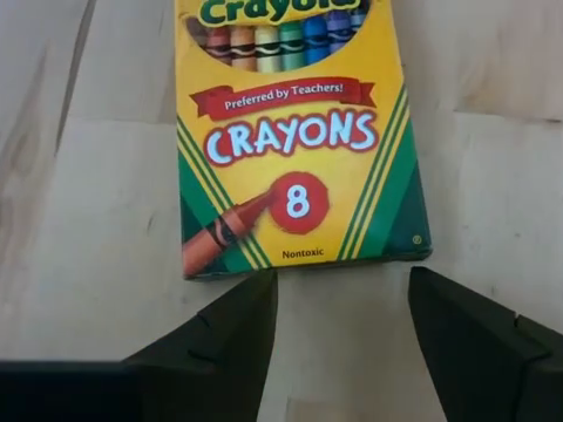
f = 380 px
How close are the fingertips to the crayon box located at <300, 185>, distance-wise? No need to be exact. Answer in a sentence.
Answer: The fingertips are 30 millimeters from the crayon box located at <300, 185>.
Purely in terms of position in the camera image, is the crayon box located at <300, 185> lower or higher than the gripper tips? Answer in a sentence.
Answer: In the camera image, the crayon box located at <300, 185> appears higher than the gripper tips.
